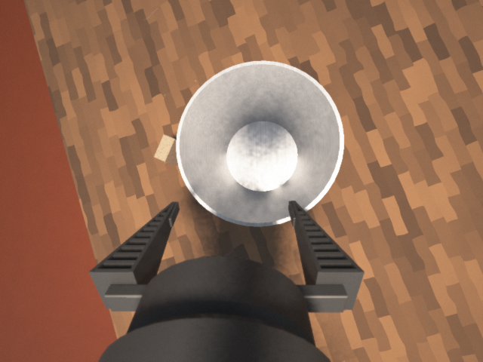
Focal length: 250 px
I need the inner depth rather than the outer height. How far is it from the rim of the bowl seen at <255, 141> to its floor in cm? Around 8 centimeters.
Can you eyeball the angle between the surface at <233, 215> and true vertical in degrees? Around 18°.
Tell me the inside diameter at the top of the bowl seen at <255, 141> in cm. Around 15 centimeters.
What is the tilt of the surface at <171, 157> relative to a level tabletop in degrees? Around 90°.
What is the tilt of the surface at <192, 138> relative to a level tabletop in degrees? Around 70°.
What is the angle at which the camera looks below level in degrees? Around 81°.
